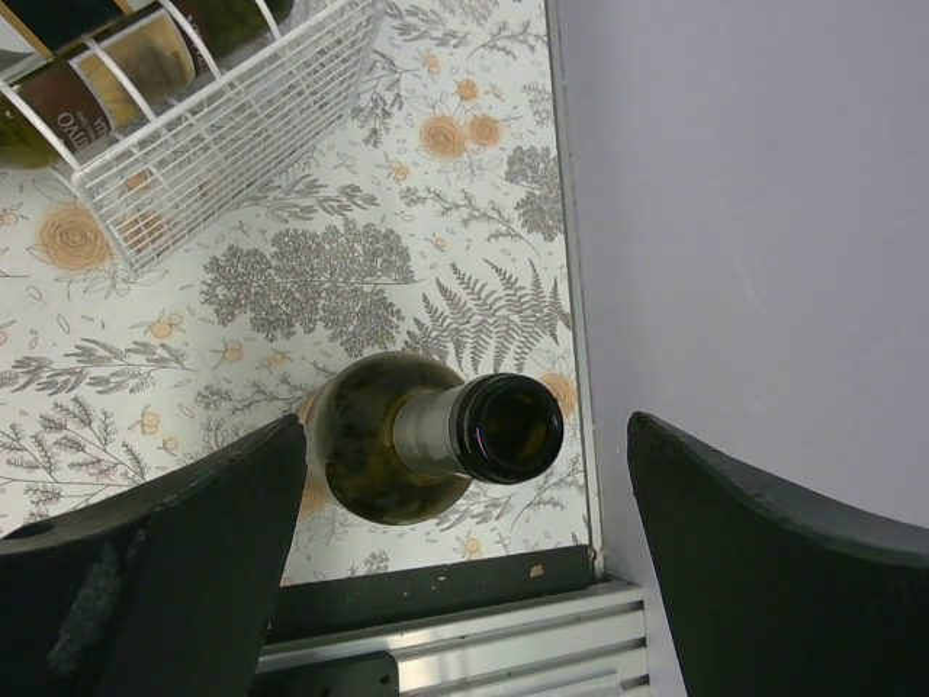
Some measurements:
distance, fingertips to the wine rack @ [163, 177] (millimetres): 241
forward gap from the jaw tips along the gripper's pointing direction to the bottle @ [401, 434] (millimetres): 21
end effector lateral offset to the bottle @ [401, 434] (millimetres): 21 to the left
